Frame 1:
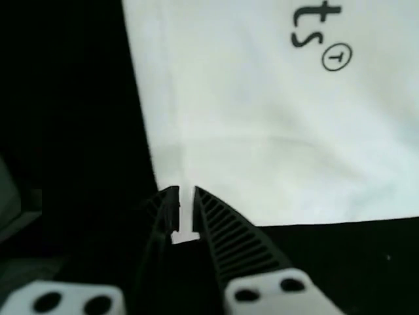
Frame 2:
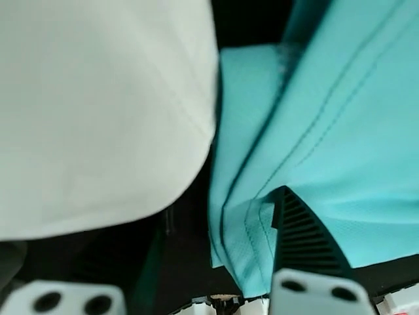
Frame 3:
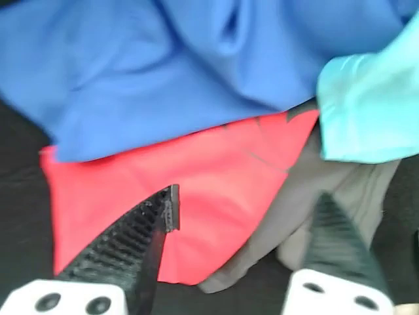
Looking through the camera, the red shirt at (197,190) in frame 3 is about 197 mm away.
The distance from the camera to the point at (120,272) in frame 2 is 81 mm.
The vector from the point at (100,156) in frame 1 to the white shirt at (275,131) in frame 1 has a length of 83 mm.
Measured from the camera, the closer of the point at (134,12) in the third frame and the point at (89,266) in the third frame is the point at (89,266) in the third frame.
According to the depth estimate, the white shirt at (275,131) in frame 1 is 136 mm from the camera.
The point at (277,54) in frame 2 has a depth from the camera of 88 mm.
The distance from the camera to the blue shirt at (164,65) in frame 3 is 204 mm.
